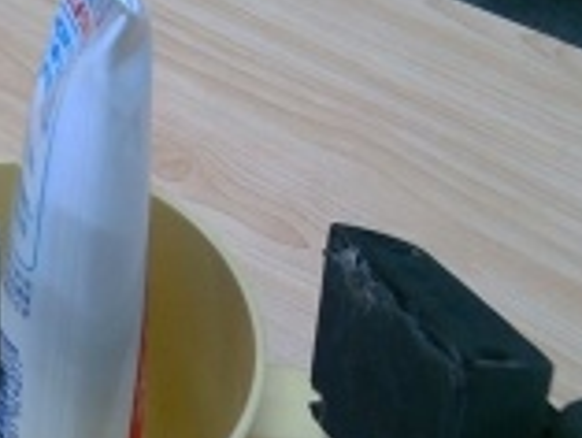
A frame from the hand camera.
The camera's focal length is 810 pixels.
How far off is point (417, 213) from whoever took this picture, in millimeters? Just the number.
314
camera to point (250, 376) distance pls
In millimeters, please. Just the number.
138
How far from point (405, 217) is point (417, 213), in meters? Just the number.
0.005
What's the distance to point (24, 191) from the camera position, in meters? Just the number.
0.120
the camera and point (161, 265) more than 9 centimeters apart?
Yes.
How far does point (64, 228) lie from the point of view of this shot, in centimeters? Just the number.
11.7
